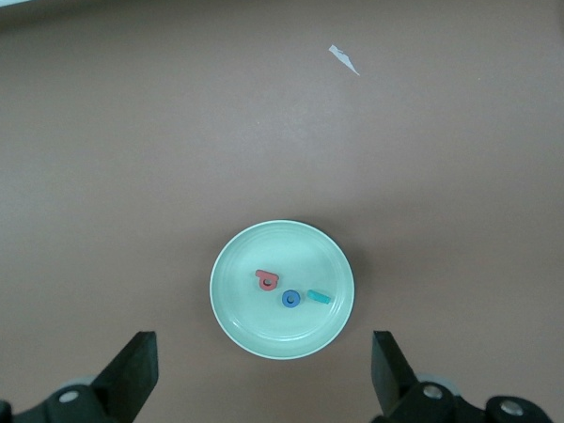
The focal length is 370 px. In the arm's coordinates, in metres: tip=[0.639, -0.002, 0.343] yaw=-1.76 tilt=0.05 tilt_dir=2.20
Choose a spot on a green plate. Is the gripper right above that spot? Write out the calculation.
Green plate: pixel (268, 324)
Going straight down, the gripper lands at: (290, 213)
Error right in the image ≈ -0.035 m
Error up in the image ≈ -0.159 m
Image right, in the arm's axes = (cos(yaw), sin(yaw)) = (cos(-1.76), sin(-1.76)) = (-0.188, -0.982)
Image up, in the arm's axes = (-sin(yaw), cos(yaw)) = (0.982, -0.188)
Move = error right · image right + error up · image up = -0.035 · (-0.188, -0.982) + (-0.159) · (0.982, -0.188) = (-0.150, 0.064) m
New position = tip + move = (0.639, -0.002) + (-0.150, 0.064) = (0.489, 0.062) m
Distance to move = √((-0.150)² + 0.064²) = 0.163 m
Lined up (within 0.02 m)? 0.163 ≥ 0.02, so no
